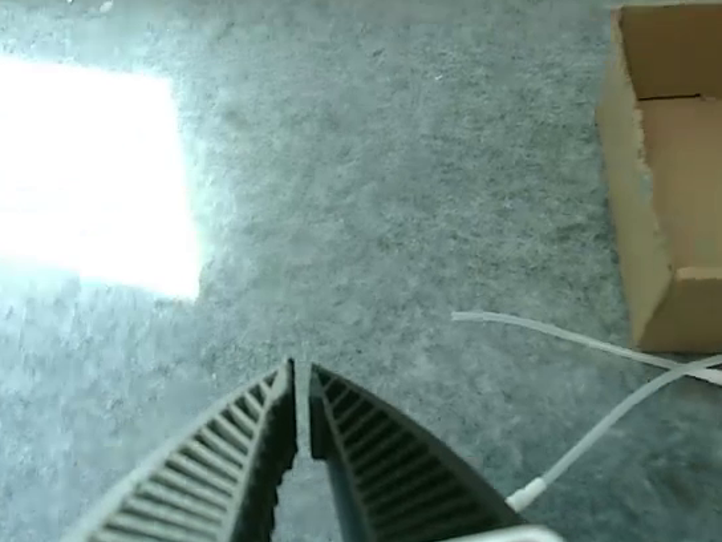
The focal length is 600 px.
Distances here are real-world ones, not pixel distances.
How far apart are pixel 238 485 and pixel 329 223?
23.3cm

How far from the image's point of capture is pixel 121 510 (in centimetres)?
8.6

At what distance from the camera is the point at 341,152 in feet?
1.12

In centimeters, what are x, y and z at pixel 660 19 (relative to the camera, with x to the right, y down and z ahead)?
(15.2, -12.8, 30.8)

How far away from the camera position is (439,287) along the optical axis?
0.961ft

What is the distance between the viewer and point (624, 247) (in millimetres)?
276

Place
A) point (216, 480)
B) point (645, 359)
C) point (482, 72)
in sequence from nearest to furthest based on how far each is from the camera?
point (216, 480) → point (645, 359) → point (482, 72)

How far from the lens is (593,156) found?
0.32 m

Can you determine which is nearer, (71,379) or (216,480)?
(216,480)

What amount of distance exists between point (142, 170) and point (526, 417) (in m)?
0.25

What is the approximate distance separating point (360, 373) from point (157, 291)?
116 mm

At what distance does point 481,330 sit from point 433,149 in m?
0.12

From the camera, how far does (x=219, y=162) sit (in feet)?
1.14

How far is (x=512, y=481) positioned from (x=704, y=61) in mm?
244

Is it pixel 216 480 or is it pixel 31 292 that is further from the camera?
pixel 31 292

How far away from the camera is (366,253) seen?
306 millimetres

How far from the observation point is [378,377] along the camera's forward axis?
269 millimetres

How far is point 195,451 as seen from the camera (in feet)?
0.32

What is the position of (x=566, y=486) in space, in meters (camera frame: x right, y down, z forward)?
(0.080, 0.084, 0.234)

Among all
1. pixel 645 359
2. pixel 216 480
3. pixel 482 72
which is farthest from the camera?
pixel 482 72

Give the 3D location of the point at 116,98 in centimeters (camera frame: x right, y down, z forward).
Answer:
(-15.7, -11.0, 38.7)

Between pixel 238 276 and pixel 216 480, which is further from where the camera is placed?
pixel 238 276

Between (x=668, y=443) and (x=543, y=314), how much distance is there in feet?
0.24
